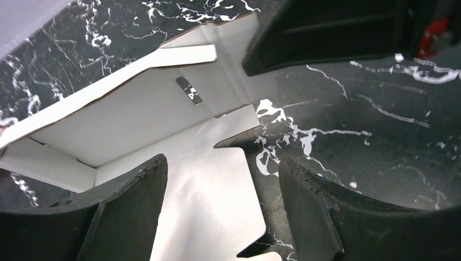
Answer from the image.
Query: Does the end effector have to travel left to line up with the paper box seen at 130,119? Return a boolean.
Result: true
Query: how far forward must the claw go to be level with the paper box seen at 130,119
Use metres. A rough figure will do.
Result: approx. 0.04 m
